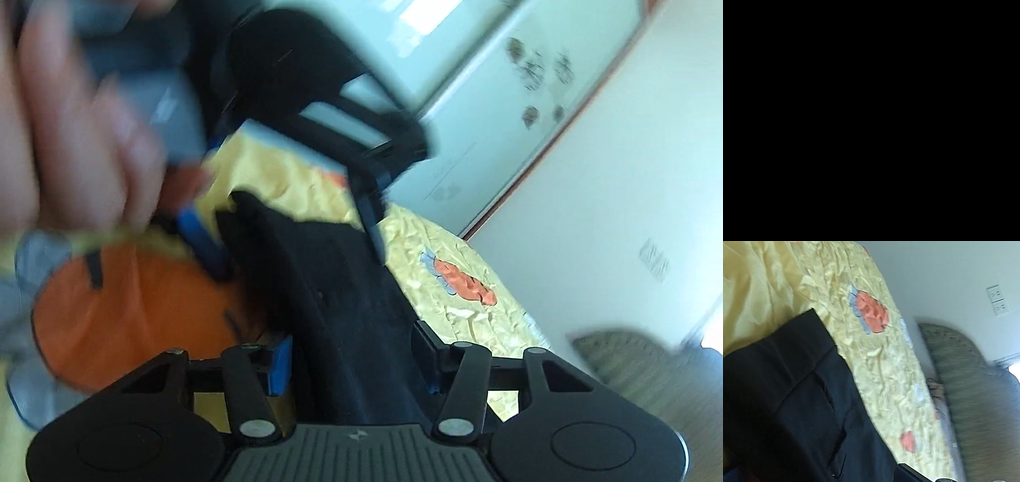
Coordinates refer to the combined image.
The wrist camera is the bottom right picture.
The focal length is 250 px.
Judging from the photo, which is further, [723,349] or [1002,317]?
[1002,317]

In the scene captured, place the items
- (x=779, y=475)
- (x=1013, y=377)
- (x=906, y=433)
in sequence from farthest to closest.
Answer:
(x=1013, y=377), (x=906, y=433), (x=779, y=475)

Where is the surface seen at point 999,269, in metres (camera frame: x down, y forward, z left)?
(-0.599, 1.357, -0.808)

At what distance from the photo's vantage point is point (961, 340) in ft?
4.989

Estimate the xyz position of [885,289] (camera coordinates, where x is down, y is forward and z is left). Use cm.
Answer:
(-21.4, 73.5, -4.6)

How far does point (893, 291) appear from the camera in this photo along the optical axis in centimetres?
154.5

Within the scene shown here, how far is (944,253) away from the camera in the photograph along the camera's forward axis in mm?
1405

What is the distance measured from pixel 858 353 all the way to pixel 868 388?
0.054m

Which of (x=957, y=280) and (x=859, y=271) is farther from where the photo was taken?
(x=957, y=280)

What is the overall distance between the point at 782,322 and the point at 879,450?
17.1 centimetres

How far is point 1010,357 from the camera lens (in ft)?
4.969

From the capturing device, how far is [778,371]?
14.3 cm

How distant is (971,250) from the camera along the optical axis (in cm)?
136.1

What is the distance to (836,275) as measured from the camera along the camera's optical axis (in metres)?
0.383

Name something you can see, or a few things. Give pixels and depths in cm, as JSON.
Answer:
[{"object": "white double wall socket", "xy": [997, 301], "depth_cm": 142.4}, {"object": "scalloped grey-green padded headboard", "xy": [993, 412], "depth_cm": 160.3}, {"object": "plain white wall", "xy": [946, 247], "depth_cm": 138.9}]

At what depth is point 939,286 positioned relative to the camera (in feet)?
4.845

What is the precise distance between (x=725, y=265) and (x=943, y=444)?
3.053 ft

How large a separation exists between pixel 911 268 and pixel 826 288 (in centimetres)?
128.0
